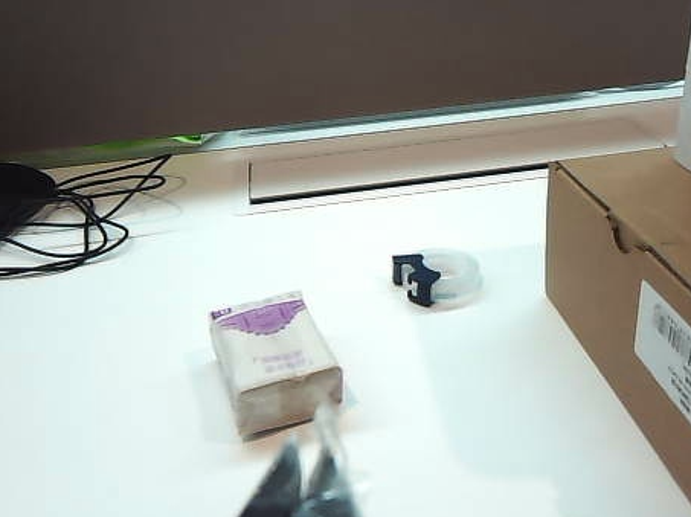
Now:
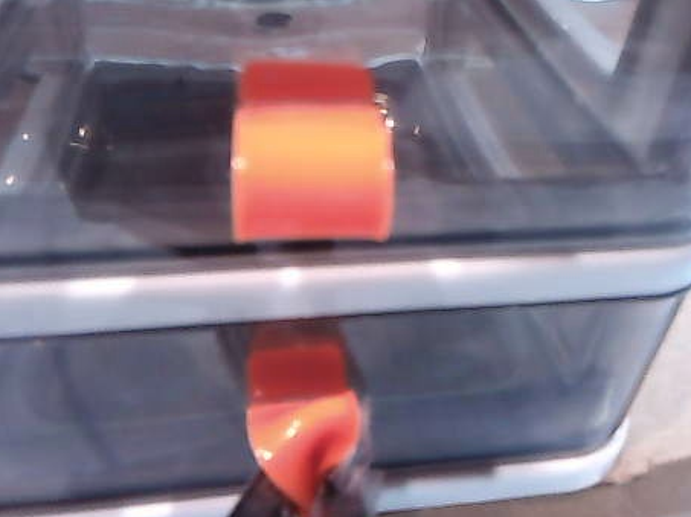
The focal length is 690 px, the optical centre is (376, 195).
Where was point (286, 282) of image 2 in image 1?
out of view
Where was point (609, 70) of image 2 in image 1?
out of view
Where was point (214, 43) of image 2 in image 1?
out of view
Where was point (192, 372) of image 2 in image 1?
out of view
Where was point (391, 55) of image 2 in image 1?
out of view
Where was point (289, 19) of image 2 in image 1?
out of view
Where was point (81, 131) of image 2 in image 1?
out of view
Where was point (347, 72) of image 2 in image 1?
out of view
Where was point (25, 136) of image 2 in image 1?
out of view
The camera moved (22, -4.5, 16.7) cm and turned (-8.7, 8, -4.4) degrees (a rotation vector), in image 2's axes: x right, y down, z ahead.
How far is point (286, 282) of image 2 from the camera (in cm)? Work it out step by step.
Same point in image 1: out of view, so can't triangulate
Depth ≈ 9.7 cm
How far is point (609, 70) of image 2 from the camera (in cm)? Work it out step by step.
Same point in image 1: out of view, so can't triangulate
Depth ≈ 9.6 cm
